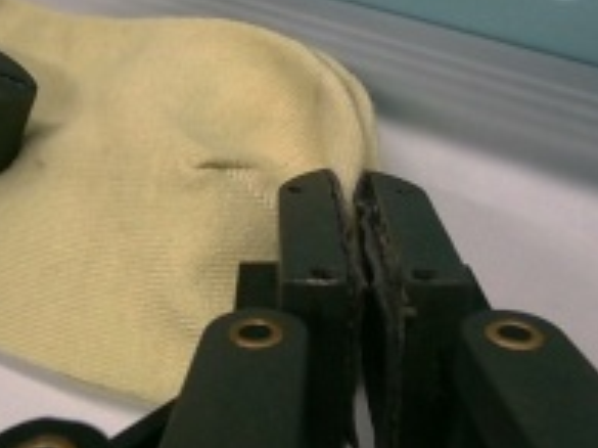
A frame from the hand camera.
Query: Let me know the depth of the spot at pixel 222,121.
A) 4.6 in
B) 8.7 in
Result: A
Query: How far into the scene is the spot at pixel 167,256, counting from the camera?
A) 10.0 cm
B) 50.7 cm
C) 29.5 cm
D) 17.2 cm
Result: A
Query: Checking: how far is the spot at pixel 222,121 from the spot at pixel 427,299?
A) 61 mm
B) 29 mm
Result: A
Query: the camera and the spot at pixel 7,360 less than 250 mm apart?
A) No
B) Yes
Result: B
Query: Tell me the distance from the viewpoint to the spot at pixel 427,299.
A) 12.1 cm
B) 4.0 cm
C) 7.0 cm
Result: C
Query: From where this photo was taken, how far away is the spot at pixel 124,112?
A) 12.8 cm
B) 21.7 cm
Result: A
